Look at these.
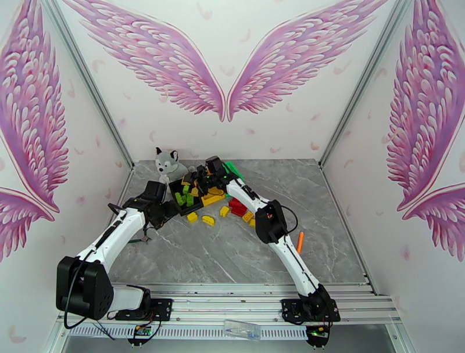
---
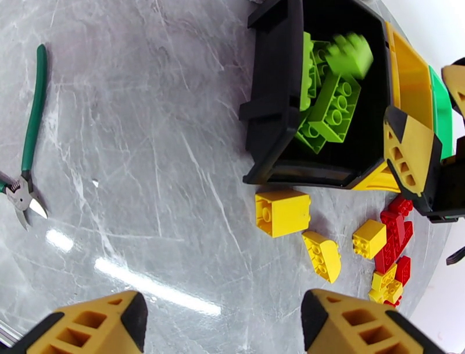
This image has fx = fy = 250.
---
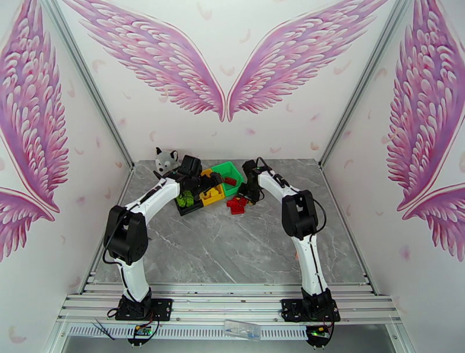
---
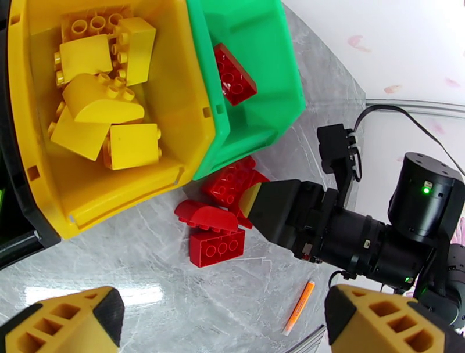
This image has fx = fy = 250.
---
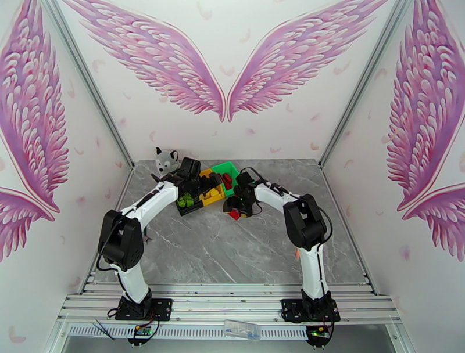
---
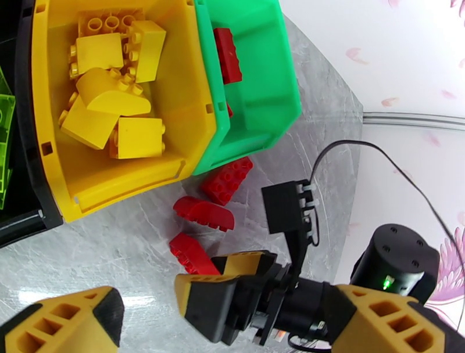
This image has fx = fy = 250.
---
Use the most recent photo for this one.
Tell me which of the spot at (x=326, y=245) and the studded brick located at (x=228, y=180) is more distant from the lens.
The spot at (x=326, y=245).
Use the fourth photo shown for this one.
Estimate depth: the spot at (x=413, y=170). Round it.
14 centimetres.
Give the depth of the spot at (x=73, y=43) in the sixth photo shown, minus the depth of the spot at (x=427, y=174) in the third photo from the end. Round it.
2 centimetres.
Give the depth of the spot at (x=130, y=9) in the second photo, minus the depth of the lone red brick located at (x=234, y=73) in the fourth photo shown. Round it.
-7 centimetres.
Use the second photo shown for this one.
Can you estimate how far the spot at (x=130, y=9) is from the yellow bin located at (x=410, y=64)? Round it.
33 centimetres.
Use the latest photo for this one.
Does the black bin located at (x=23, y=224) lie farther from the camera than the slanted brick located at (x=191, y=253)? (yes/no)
No.
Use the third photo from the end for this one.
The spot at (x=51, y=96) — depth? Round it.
15 centimetres.
